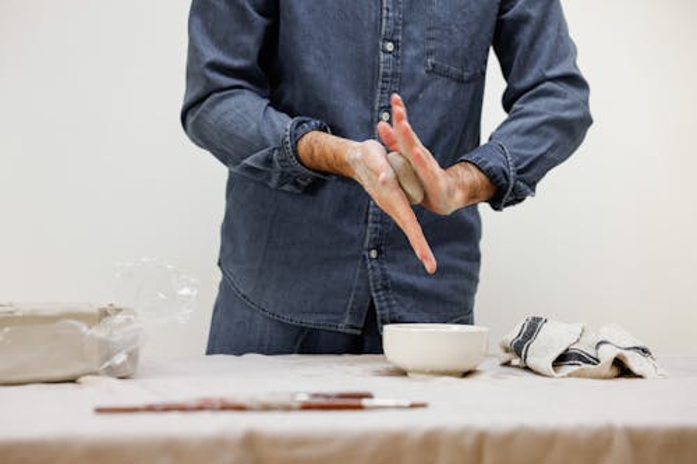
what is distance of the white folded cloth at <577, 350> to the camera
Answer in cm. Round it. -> That's 153 cm.
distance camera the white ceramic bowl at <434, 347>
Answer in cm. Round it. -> That's 145 cm.
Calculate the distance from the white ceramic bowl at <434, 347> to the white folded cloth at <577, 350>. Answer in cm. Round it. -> It comes to 21 cm.
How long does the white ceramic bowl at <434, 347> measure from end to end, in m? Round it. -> 0.13 m.
